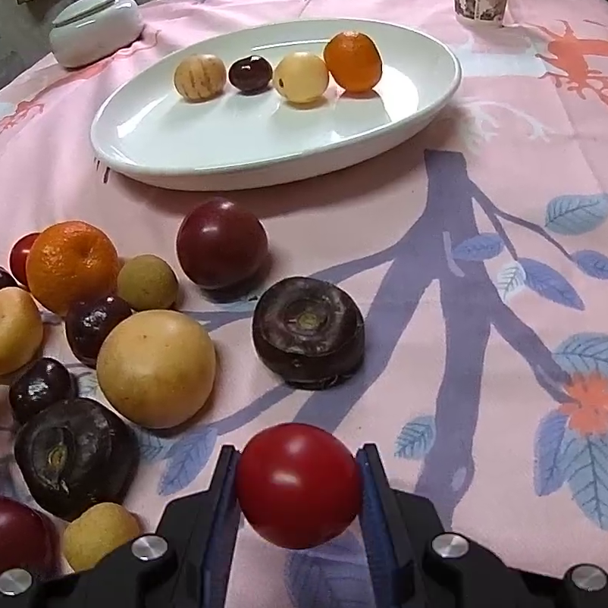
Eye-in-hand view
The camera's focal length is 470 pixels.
(1) Can you estimate how far the small red tomato at <297, 477> is from the white oval plate at <230, 142>?
Solution: 24.4 centimetres
(2) Depth reading at the dark purple round fruit at <90, 320>?
Solution: 18.3 centimetres
(3) Give me the width of the small red tomato at <297, 477>, please.
Solution: 2.9 centimetres
(4) Tell me how far into the scene the white oval plate at <230, 142> sits, measured from the camera.
Solution: 28.0 centimetres
(5) What distance is the small red tomato at <297, 477> from the camera at?
Solution: 10.0 centimetres
